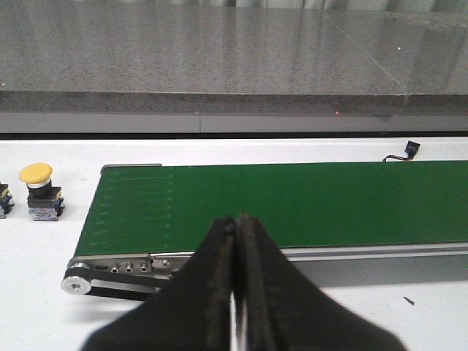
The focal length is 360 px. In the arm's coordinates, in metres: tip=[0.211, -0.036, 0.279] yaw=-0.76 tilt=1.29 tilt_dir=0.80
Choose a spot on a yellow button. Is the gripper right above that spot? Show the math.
Yellow button: pixel (35, 172)
Going straight down, the gripper lands: below the image
Offset right in the image ≈ -0.236 m
Offset up in the image ≈ 0.288 m
Image right, in the arm's axes = (cos(yaw), sin(yaw)) = (cos(-0.76), sin(-0.76)) = (0.725, -0.689)
Image up, in the arm's axes = (-sin(yaw), cos(yaw)) = (0.689, 0.725)
Move = offset right * image right + offset up * image up = -0.236 * (0.725, -0.689) + 0.288 * (0.689, 0.725) = (0.027, 0.371) m
Goal = tip + move = (0.211, -0.036) + (0.027, 0.371) = (0.238, 0.335) m
Distance to move = sqrt(0.027^2 + 0.371^2) = 0.372 m
Lined up (within 0.02 m)? 0.372 >= 0.02, so no
